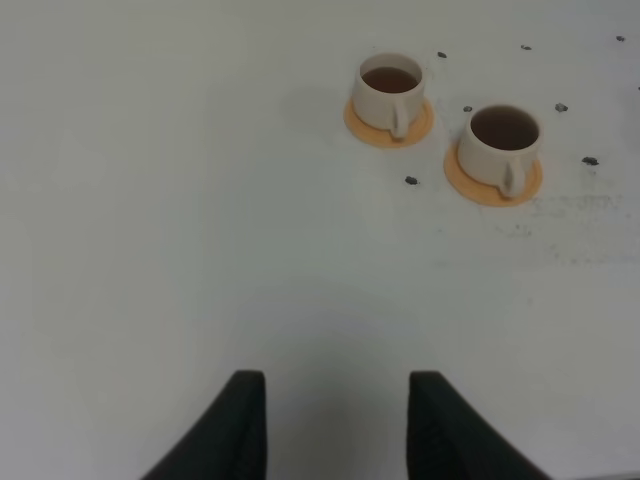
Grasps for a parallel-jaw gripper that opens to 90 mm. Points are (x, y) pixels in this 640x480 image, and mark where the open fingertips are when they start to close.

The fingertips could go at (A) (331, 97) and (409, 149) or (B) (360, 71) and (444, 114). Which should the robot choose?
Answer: B

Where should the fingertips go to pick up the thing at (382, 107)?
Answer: [[341, 89], [436, 96]]

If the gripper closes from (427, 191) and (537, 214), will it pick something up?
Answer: No

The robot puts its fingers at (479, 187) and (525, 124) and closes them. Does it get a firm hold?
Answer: Yes

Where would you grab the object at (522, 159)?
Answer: [[447, 141], [548, 166]]

